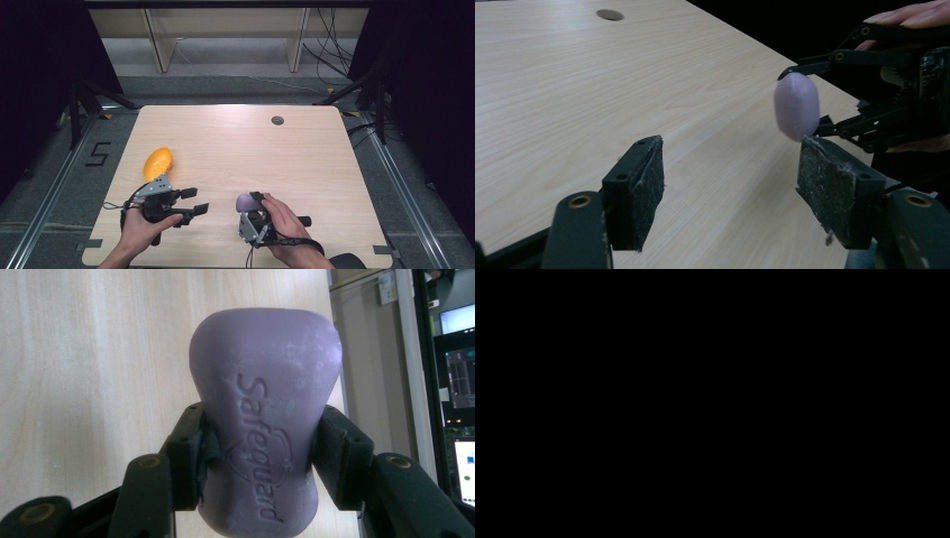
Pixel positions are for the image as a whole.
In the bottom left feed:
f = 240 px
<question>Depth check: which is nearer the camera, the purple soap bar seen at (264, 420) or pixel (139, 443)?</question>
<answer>the purple soap bar seen at (264, 420)</answer>
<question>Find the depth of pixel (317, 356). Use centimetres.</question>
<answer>approximately 6.9 cm</answer>
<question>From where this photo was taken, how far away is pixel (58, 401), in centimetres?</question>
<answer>approximately 13.4 cm</answer>
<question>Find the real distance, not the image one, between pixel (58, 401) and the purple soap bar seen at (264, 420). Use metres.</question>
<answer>approximately 0.123 m</answer>
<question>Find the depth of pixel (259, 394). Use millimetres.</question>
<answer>approximately 72 mm</answer>
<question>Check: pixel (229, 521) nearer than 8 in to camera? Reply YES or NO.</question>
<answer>YES</answer>
